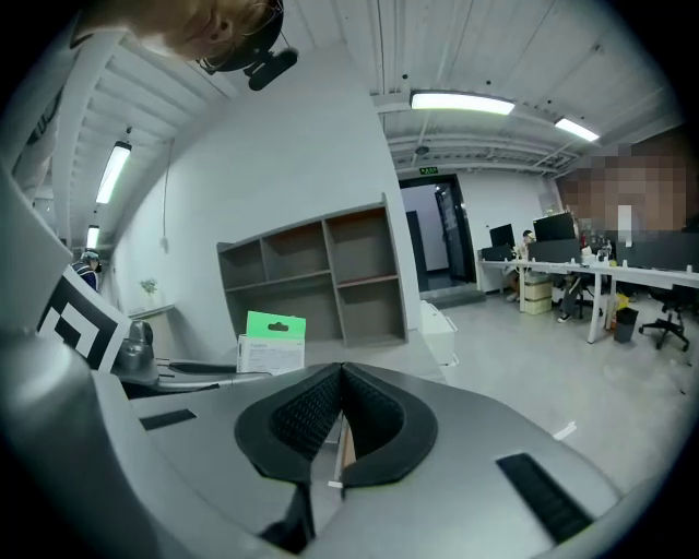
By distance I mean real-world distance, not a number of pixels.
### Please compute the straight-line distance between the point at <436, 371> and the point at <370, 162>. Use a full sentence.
From the point at <436, 371> to the point at <370, 162> it is 88.6 cm.

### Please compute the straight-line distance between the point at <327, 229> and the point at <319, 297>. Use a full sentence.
From the point at <327, 229> to the point at <319, 297> it is 32.6 cm.

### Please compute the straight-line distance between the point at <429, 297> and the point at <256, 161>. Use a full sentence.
From the point at <429, 297> to the point at <256, 161> it is 316.1 cm.

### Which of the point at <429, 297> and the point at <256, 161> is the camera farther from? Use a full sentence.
Between the point at <429, 297> and the point at <256, 161>, the object deeper in the scene is the point at <429, 297>.

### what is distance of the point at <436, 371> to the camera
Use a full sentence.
Looking through the camera, the point at <436, 371> is about 41.1 cm away.

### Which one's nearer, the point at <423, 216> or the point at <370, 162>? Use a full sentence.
Depth-wise, of the point at <423, 216> and the point at <370, 162>, the nearer is the point at <370, 162>.

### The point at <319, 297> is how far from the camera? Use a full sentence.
The z-distance from the camera to the point at <319, 297> is 79.0 cm.

